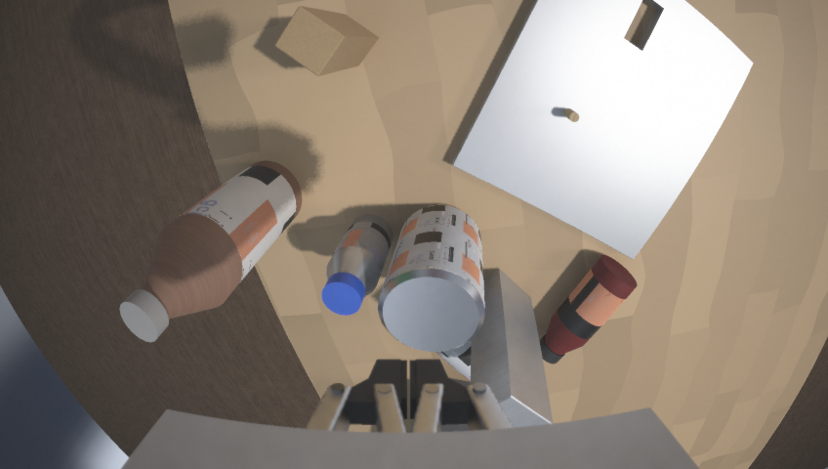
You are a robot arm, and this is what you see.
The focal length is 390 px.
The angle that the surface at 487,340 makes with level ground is 90 degrees.
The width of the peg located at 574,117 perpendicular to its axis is 0.8 centimetres.
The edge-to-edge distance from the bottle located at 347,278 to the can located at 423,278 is 0.7 centimetres.
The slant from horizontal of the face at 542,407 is 90 degrees.
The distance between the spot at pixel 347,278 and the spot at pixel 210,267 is 9.6 centimetres.
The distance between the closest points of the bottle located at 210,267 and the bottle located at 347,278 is 5.0 centimetres.
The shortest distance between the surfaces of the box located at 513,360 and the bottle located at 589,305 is 2.4 centimetres.
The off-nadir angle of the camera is 29 degrees.
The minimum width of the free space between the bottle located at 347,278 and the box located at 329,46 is 13.2 centimetres.
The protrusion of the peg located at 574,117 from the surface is 1.8 centimetres.
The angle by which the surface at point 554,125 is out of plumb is 90 degrees.
